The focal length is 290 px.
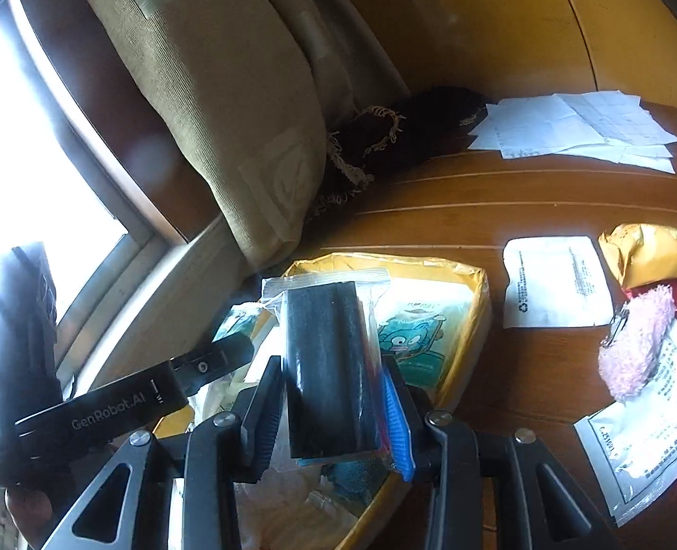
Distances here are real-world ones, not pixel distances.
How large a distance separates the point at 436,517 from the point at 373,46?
656 mm

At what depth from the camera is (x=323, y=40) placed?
0.33 meters

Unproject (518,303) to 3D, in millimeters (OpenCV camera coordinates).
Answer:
(115, 17, 159)

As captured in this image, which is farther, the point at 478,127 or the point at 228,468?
the point at 478,127

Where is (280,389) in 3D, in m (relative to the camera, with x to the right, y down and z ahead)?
(-0.022, 0.044, 0.103)

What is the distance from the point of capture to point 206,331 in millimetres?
356

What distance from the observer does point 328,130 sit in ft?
1.31

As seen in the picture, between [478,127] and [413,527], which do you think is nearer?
[413,527]

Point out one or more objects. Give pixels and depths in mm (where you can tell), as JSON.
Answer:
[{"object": "white pouch", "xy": [556, 285], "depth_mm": 151}, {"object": "gold wrapper", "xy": [646, 252]}, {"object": "zip bag", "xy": [324, 328], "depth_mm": 120}]

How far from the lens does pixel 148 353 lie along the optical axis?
28.1cm

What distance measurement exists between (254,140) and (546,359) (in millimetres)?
328

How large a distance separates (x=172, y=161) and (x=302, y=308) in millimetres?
291

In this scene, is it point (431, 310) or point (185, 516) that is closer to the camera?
point (185, 516)

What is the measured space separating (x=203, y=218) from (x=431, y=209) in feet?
0.89

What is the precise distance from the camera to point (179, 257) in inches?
12.22

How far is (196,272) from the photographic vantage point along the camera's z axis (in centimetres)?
31.9

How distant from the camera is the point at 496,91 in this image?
42.0 cm

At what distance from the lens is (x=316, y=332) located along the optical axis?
119 millimetres
